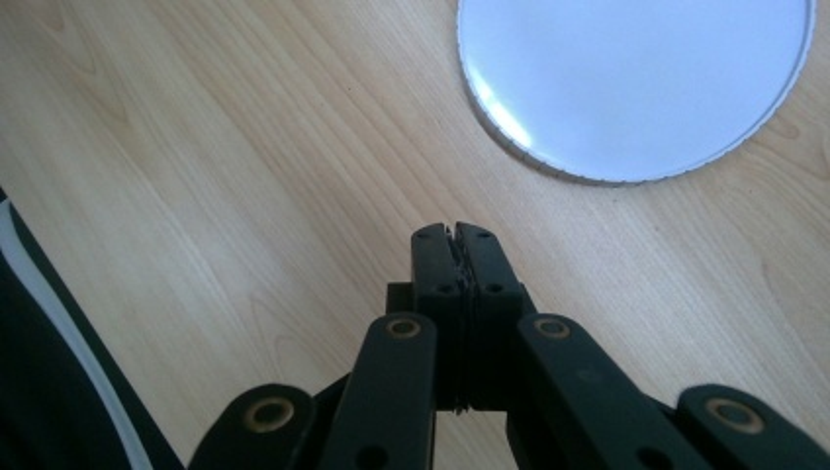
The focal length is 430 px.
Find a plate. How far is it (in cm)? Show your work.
Pixel: (635, 83)
Edge pixels: (470, 92), (789, 92)
Size in pixels = 789 - 470 = 319 px
Real size: about 15.2 cm
Distance = focal length * real size / size in pixels = 430 * 15.2 / 319 = 20.5 cm
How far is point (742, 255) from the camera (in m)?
0.215
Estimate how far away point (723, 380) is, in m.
0.216
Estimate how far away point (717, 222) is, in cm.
21.7
